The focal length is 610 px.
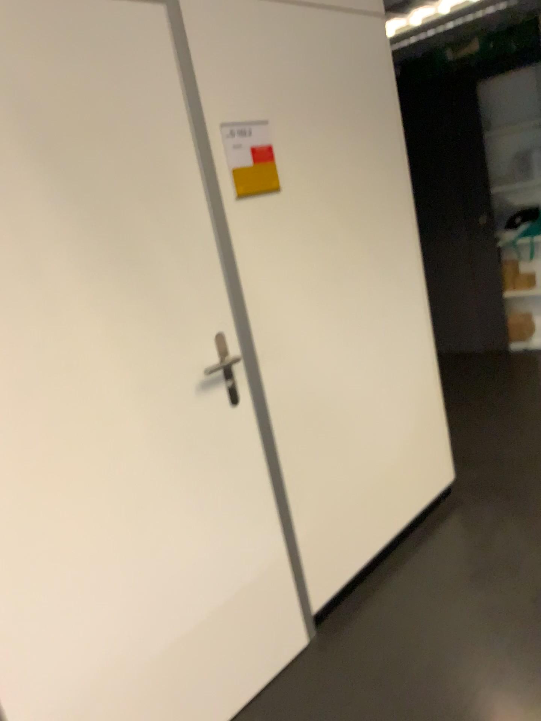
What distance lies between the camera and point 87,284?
1499 mm

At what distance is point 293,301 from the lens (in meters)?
2.05

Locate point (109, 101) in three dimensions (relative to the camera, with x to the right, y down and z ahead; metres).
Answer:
(-0.41, -0.65, 1.53)

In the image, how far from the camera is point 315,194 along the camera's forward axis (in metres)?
2.13

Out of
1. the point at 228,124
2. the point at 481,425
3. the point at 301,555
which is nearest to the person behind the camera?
the point at 228,124

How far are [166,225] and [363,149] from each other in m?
1.03

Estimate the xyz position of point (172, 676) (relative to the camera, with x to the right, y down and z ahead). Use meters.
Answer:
(-0.28, 0.88, 1.69)

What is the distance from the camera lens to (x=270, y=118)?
196 centimetres

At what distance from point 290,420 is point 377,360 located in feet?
1.83

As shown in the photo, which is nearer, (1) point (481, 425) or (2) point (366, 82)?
(2) point (366, 82)

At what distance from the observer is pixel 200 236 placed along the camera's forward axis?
1752 millimetres

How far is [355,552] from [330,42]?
1.88m

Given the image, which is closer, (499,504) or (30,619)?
(30,619)

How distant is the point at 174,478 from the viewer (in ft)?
5.57

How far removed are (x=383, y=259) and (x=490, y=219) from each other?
253cm

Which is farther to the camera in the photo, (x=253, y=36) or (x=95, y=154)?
(x=253, y=36)

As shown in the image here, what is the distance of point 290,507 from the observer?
2.04m

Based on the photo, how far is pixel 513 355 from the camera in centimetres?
468

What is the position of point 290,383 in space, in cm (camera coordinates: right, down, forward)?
(6, 8, 204)

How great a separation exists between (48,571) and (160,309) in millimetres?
710

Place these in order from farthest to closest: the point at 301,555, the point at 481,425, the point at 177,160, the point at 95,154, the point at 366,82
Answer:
the point at 481,425 > the point at 366,82 > the point at 301,555 > the point at 177,160 > the point at 95,154

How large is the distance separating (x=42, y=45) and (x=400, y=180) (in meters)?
1.56

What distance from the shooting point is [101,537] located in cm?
153
